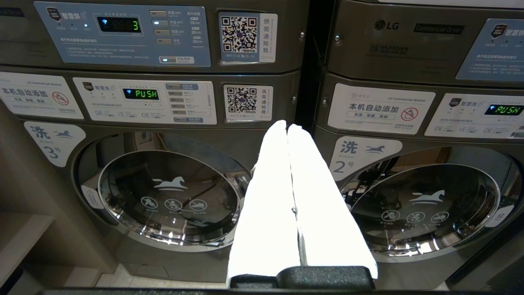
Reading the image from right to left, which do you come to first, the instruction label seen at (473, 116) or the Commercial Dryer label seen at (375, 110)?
the instruction label
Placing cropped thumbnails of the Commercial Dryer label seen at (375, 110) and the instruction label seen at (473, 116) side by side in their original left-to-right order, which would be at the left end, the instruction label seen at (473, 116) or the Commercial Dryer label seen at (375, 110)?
the Commercial Dryer label
